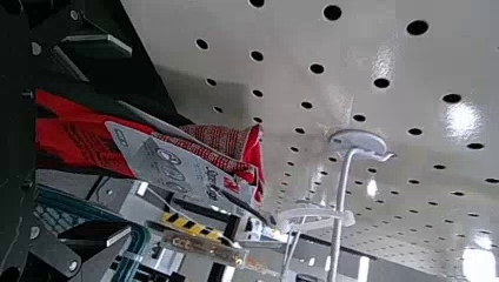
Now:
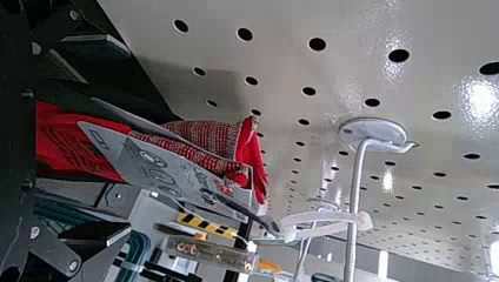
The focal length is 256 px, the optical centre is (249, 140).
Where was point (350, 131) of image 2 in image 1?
[339, 140]
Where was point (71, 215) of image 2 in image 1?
[76, 206]
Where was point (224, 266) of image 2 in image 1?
[217, 260]
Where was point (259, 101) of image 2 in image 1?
[262, 111]
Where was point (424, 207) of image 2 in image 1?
[400, 211]
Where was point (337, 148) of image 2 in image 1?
[327, 155]
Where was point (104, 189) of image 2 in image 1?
[96, 185]
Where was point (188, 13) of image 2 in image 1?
[210, 35]
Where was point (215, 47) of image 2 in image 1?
[230, 63]
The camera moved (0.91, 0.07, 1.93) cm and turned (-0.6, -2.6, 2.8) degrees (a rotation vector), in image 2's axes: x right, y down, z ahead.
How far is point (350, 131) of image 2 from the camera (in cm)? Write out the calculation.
In image 1: (339, 140)
Lens distortion: small
Without the rotation = (339, 140) rotated by (0.6, 2.6, -2.8) degrees = (352, 133)
Shift in x = 352 − 350 = 2 px, too small to triangulate
Depth by eye ≈ 14.0 cm
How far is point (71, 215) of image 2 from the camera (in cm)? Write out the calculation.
In image 1: (76, 206)
Lens distortion: small
Without the rotation = (76, 206) rotated by (0.6, 2.6, -2.8) degrees = (96, 209)
Shift in x = 96 − 71 = 25 px
Pixels from centre = 96 − 249 = -153 px
Depth = (focal length × move right − pixels from centre × move ahead) / shift = (256 × 0.91 − (-153) × 1.93) / 25 = (232.96 − (-295.29)) / 25 = 528.25 / 25 = 21.1 cm
